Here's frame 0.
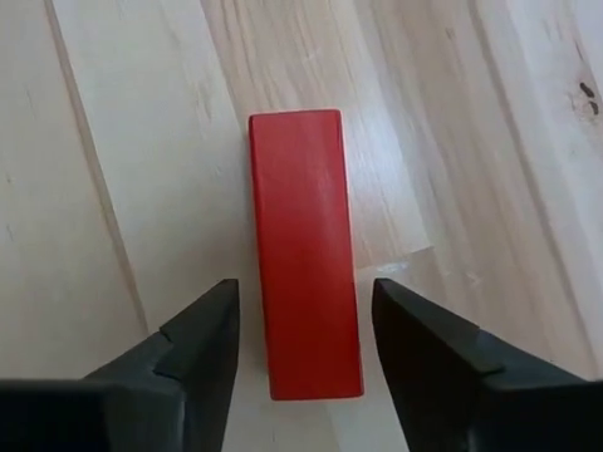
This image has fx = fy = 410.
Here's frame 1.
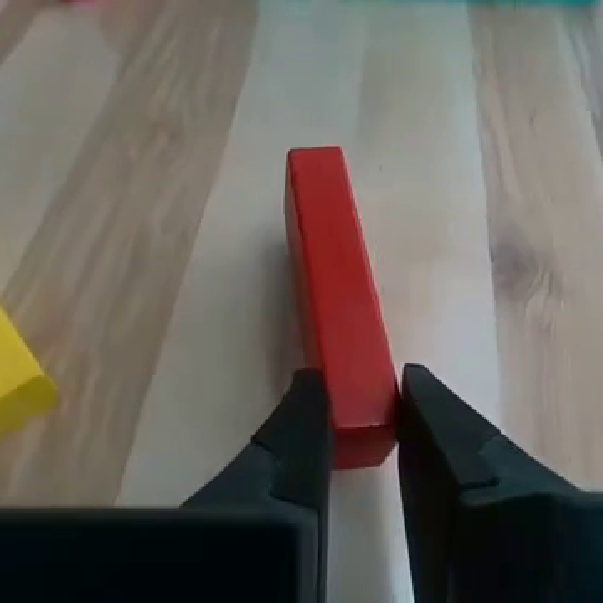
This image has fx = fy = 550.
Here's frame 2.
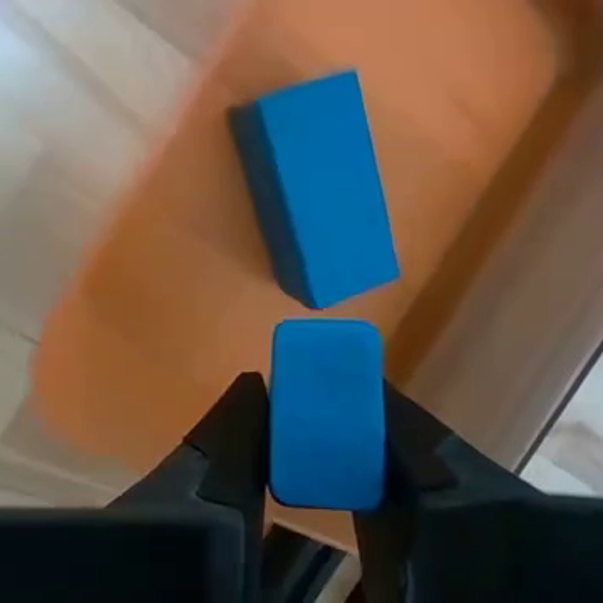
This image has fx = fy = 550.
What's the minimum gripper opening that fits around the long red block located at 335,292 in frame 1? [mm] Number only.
16

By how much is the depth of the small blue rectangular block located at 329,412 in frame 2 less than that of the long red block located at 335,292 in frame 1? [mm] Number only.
42

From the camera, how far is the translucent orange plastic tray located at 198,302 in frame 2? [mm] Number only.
175

